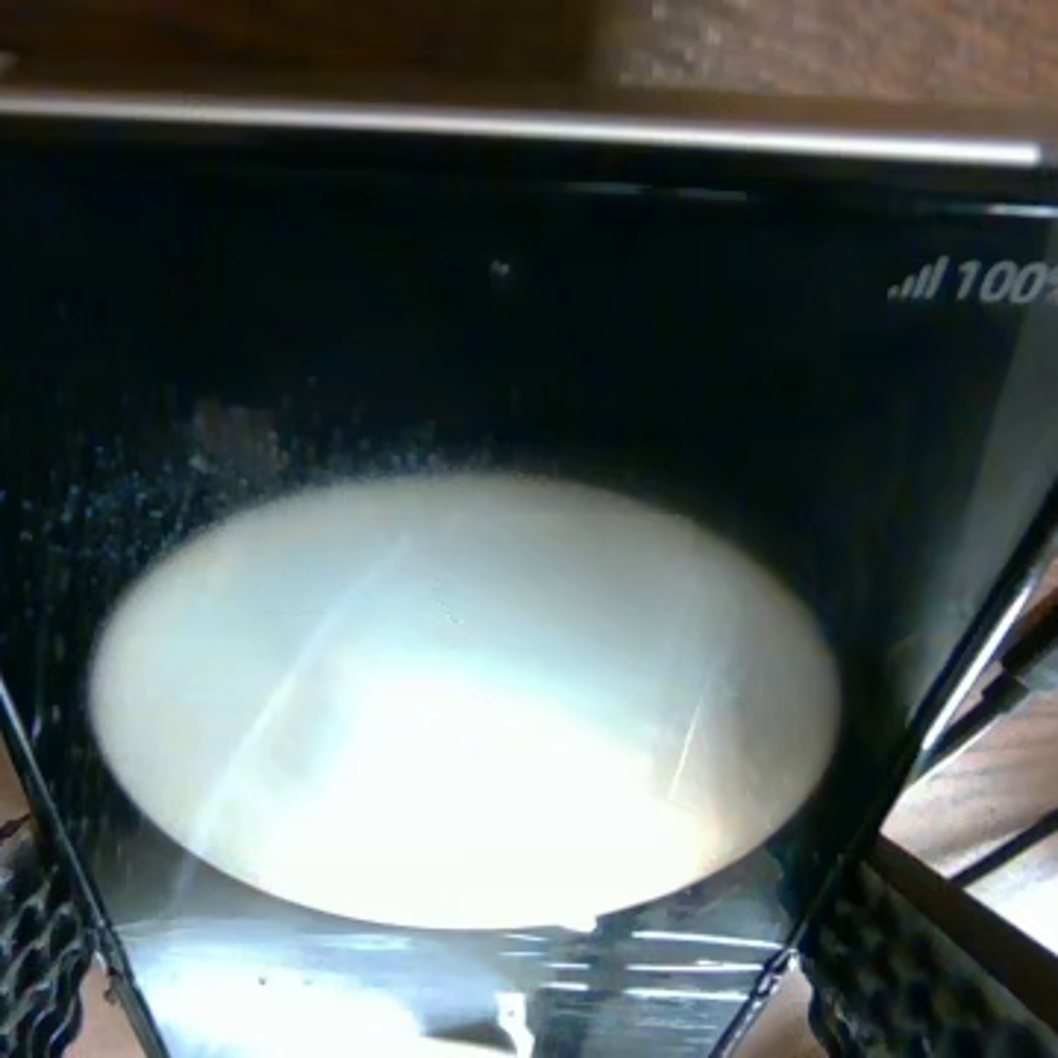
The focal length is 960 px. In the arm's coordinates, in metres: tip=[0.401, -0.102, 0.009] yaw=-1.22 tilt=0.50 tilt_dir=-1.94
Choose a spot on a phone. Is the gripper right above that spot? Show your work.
Phone: at (501, 445)
Spot straight below the gripper: (456, 867)
Error right in the image ≈ 0.003 m
Error up in the image ≈ 0.053 m
Image right, in the arm's axes = (cos(yaw), sin(yaw)) = (cos(-1.22), sin(-1.22)) = (0.344, -0.939)
Image up, in the arm's axes = (-sin(yaw), cos(yaw)) = (0.939, 0.344)
Move = error right * image right + error up * image up = 0.003 * (0.344, -0.939) + 0.053 * (0.939, 0.344) = (0.051, 0.015) m
Goal = tip + move = (0.401, -0.102) + (0.051, 0.015) = (0.452, -0.087) m
Distance to move = sqrt(0.051^2 + 0.015^2) = 0.053 m
Lined up (within 0.02 m)? 0.053 >= 0.02, so no
